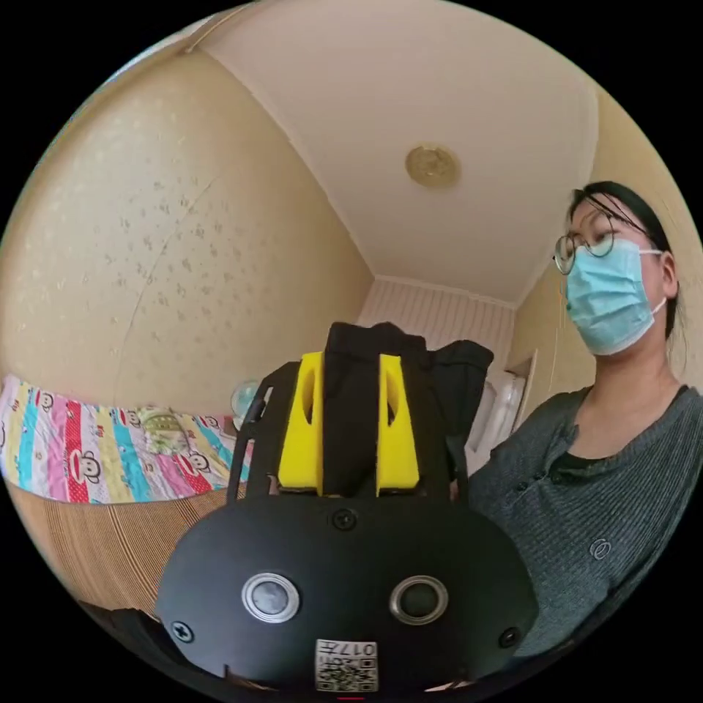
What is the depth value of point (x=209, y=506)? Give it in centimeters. Somewhere near 81.3 cm.
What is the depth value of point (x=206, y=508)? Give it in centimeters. Somewhere near 78.9 cm.
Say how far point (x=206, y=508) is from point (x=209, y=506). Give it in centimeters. Around 2.4 cm, point to point.
